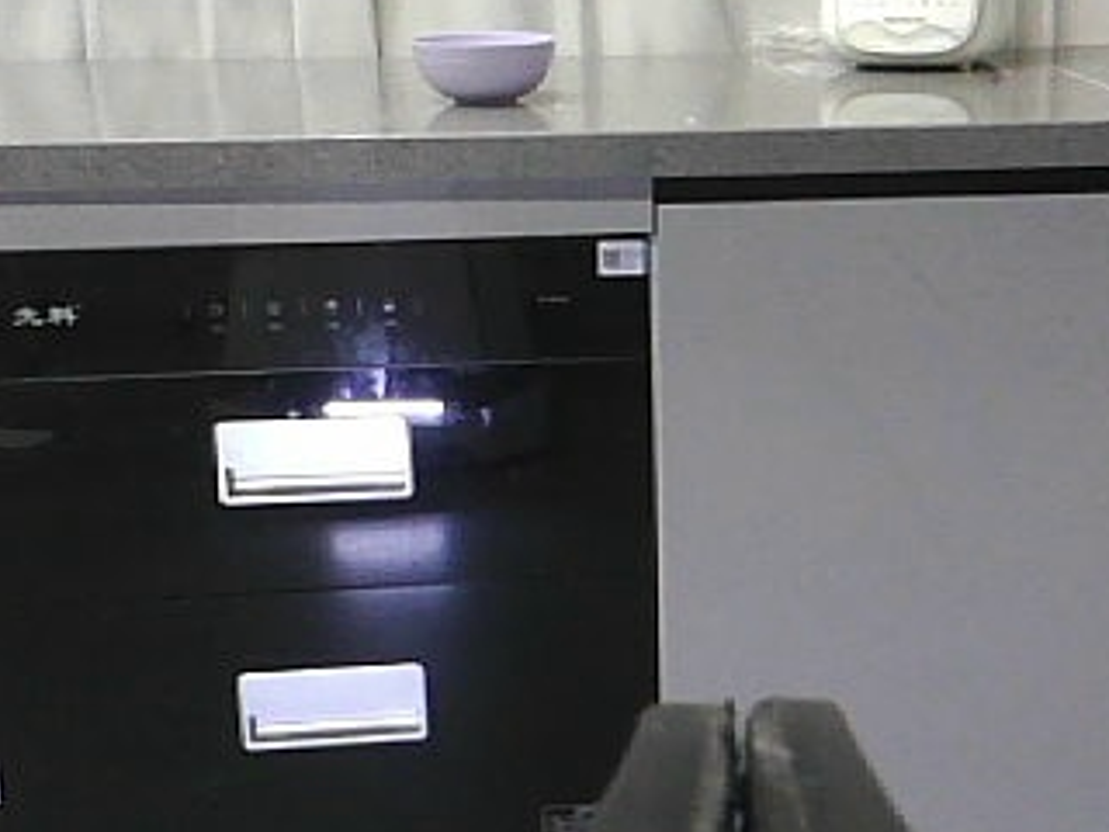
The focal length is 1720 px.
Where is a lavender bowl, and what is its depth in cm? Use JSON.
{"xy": [486, 71], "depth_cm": 153.8}
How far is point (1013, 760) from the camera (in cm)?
165.5
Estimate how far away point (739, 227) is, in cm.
145.9
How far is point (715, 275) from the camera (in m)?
1.47
